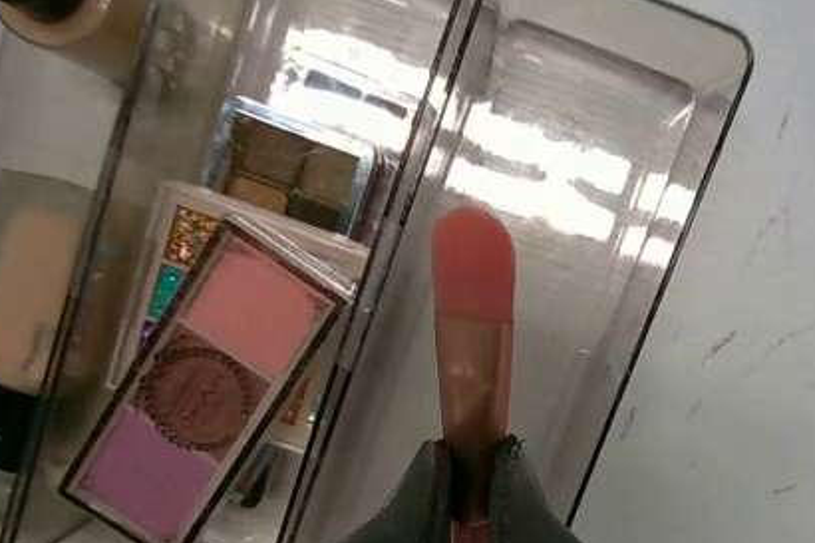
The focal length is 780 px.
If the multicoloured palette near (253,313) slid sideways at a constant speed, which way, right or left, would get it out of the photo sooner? left
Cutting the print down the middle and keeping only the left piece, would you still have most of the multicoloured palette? yes
